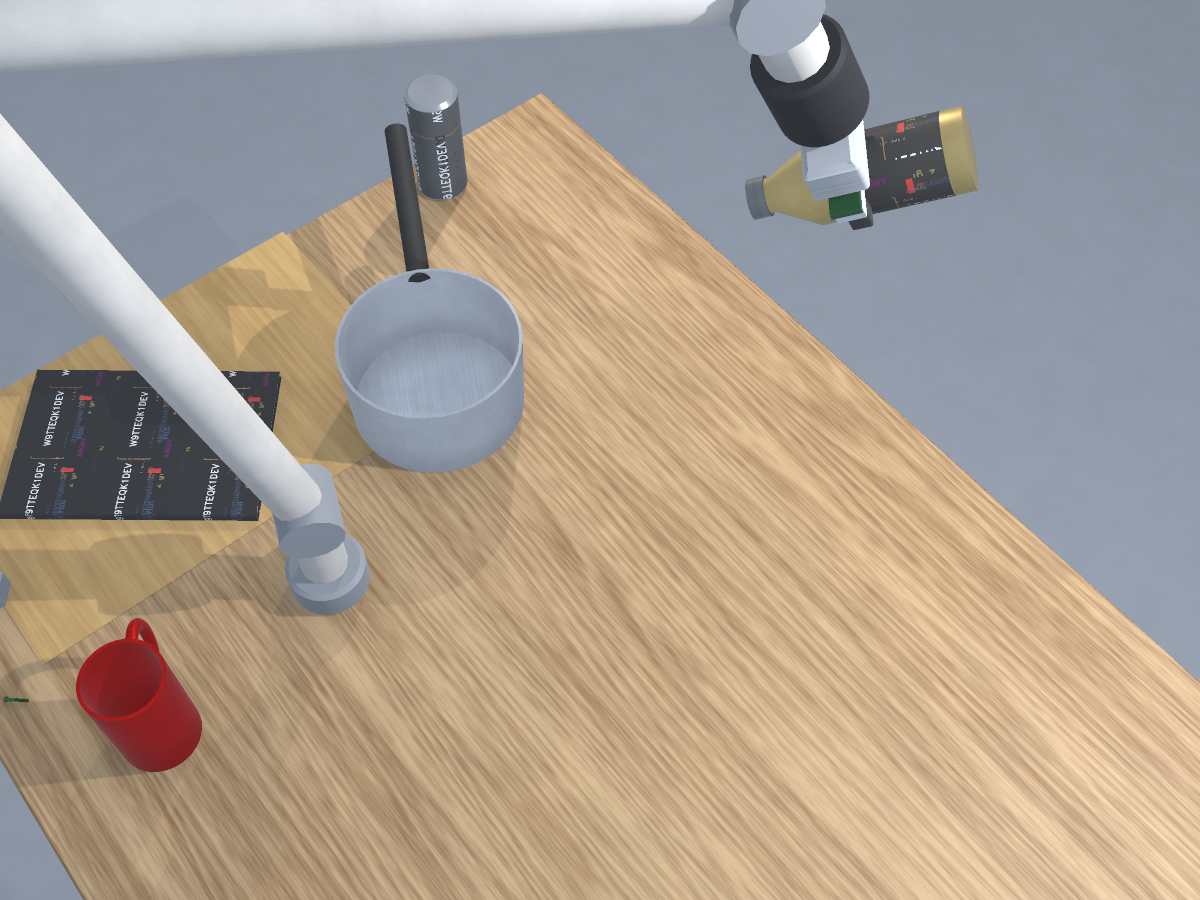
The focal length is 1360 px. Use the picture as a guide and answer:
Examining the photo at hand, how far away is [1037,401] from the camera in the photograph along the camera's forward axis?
2201 millimetres

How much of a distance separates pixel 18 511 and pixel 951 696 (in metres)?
0.845

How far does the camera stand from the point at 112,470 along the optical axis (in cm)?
126.0

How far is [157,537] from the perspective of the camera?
1232 mm

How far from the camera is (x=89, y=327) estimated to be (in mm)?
2274

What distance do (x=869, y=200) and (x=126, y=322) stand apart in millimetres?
499

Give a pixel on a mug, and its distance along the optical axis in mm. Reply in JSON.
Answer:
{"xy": [130, 688], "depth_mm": 1116}

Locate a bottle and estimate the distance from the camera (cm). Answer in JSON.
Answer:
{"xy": [893, 169], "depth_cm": 92.7}

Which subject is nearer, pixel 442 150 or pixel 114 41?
pixel 114 41

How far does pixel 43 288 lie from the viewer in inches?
91.27

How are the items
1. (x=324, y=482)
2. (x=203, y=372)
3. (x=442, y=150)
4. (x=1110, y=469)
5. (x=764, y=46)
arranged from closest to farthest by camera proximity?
(x=764, y=46) < (x=203, y=372) < (x=324, y=482) < (x=442, y=150) < (x=1110, y=469)

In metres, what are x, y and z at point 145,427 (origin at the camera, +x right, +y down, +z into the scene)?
(-0.429, -0.021, 1.285)

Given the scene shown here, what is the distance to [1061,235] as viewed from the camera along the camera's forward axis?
7.846 ft

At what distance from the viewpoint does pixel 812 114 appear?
838mm

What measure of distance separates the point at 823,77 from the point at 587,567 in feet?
1.771

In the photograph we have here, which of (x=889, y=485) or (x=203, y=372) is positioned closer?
(x=203, y=372)

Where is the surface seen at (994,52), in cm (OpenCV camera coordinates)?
(76.6, -77.2, 264.2)

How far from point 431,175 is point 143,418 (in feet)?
1.264

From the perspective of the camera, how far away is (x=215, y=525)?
1239 millimetres
